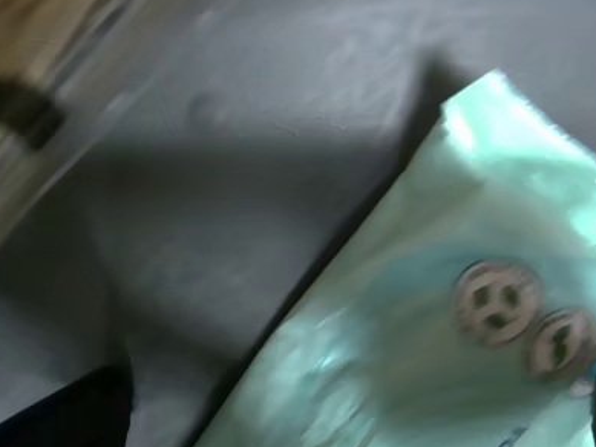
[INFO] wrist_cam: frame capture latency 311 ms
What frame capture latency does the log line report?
The log line reports a frame capture latency of 311 ms.

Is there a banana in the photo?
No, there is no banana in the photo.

In this picture, how far from the camera is the pale packet at (472, 339)? [millimetres] Roughly is fine.
87 millimeters

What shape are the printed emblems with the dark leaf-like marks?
They are round.

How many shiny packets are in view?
One packet.

